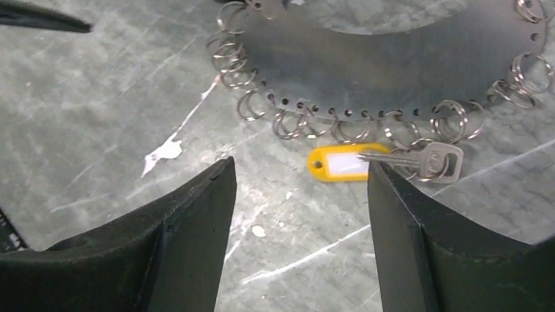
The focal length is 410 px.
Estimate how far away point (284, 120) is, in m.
0.249
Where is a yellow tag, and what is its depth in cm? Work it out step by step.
Position in the image: (336, 165)
Opposite edges: (348, 145), (348, 181)
Size in pixels = 181 − 145 = 36 px
Physical size ≈ 2.1 cm
Distance = focal length × physical size / size in pixels = 410 × 2.1 / 36 = 23.9 cm
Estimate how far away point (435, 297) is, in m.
0.064
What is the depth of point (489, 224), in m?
0.213
